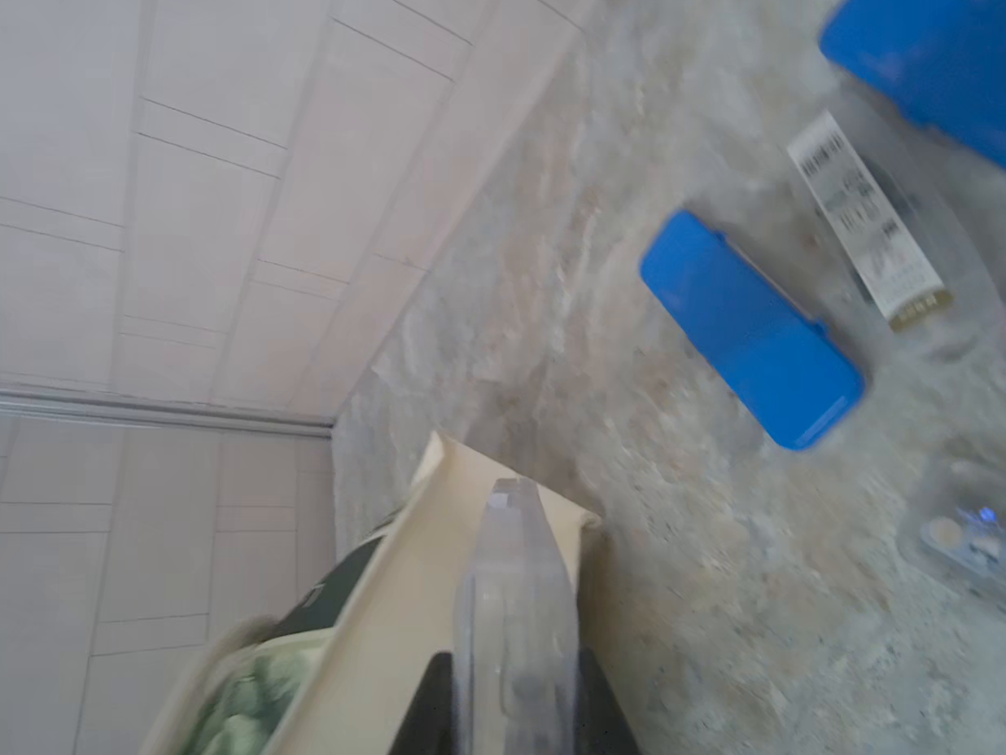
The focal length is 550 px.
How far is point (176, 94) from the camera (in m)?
0.497
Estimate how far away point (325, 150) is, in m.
0.553
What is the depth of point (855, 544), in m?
0.261
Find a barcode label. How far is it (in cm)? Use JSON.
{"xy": [894, 269], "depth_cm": 25.4}
